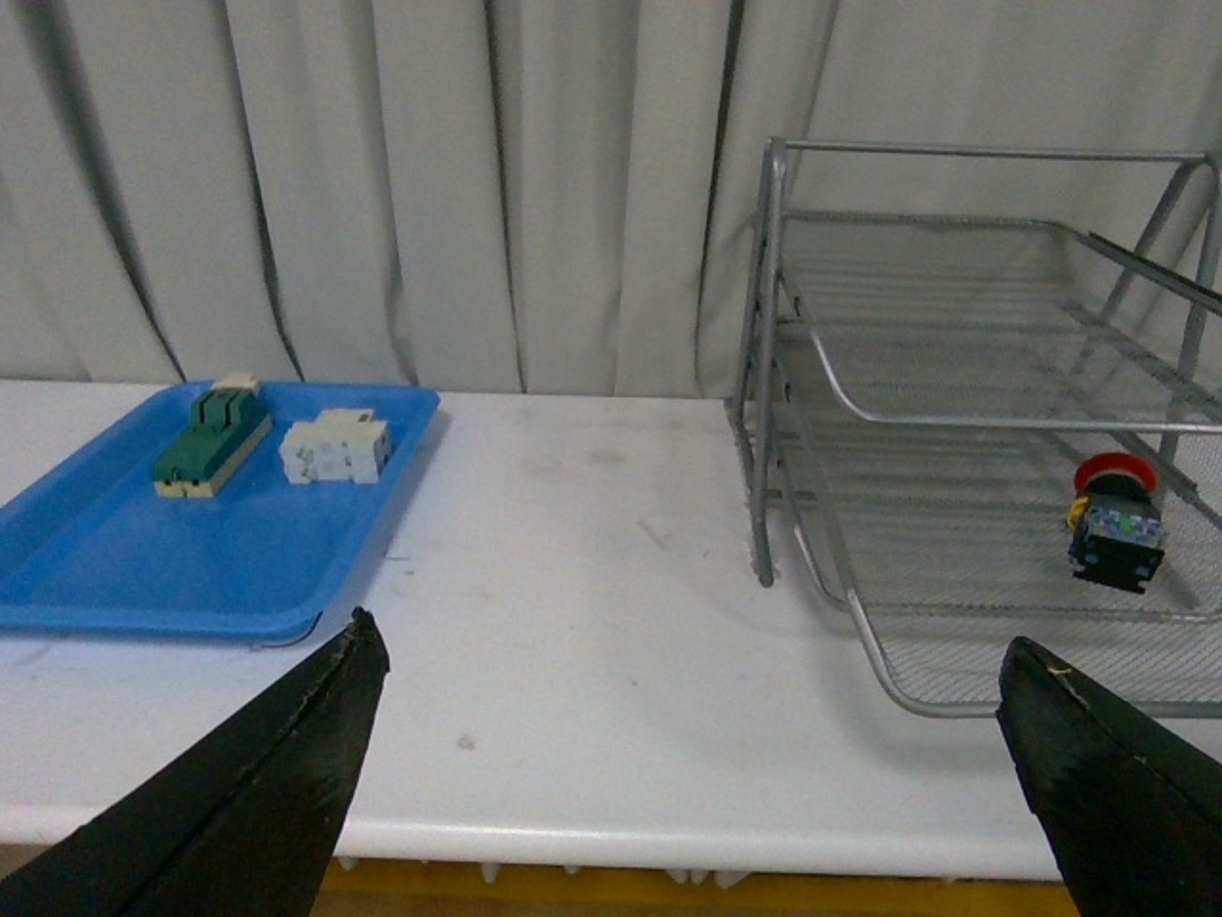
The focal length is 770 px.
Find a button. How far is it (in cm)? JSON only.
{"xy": [1116, 526], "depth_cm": 37.3}
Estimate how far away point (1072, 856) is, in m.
0.09
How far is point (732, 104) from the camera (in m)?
0.60
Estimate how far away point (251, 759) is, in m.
0.07
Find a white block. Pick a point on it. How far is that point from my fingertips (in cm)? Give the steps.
Where the fingertips would meet: pixel (677, 630), depth ≈ 10.2 cm
White block: pixel (338, 446), depth ≈ 60.1 cm
Forward = object depth − fingertip depth = 60.1 − 10.2 = 49.9 cm
Right of the fingertips ≈ -22.3 cm
Down from the fingertips ≈ -4.0 cm
Distance = √(forward² + right² + down²) = √(49.9² + (-22.3)² + (-4.0)²) = 54.8 cm
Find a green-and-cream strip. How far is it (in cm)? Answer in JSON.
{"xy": [210, 438], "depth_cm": 62.4}
